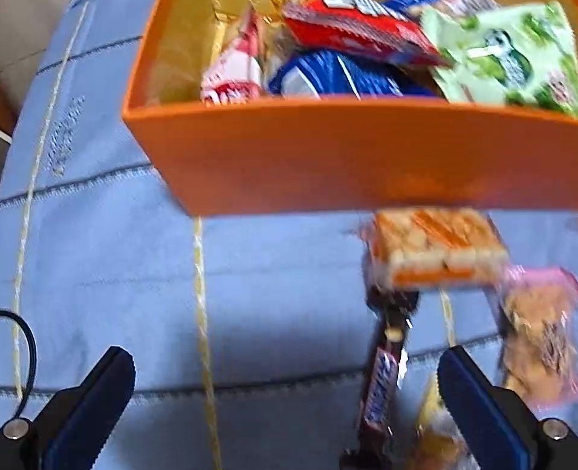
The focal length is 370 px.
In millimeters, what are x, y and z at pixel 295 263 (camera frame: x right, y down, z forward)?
(4, 18, 236)

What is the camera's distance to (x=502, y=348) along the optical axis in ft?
0.689

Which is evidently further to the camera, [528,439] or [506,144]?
[506,144]

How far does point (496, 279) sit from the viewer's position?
199 mm

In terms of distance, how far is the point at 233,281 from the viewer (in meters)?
0.233

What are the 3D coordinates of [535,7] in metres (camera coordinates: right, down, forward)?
(0.158, -0.148, 0.166)

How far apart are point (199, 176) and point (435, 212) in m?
0.142

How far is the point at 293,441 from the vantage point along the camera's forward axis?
19.7 cm

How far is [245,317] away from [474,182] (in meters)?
0.162

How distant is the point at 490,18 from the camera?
0.574ft

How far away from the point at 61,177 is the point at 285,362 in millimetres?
231

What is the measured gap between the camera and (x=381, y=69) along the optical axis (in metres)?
0.196

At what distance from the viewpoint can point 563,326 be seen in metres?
0.178

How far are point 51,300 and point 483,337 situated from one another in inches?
12.00

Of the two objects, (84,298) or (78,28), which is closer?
(84,298)

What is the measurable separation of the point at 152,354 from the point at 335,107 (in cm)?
18.3

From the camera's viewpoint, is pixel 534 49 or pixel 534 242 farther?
pixel 534 242

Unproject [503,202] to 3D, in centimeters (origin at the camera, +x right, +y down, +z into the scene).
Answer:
(14.9, -2.4, 22.6)

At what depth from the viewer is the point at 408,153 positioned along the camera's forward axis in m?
0.172

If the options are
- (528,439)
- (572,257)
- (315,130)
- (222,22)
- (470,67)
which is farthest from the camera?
(222,22)

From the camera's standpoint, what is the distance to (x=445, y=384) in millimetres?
99

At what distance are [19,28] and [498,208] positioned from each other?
2.127 feet

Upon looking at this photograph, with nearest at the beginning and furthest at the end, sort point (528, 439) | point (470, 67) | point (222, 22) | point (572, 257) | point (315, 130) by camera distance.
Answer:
point (528, 439) < point (315, 130) < point (470, 67) < point (572, 257) < point (222, 22)
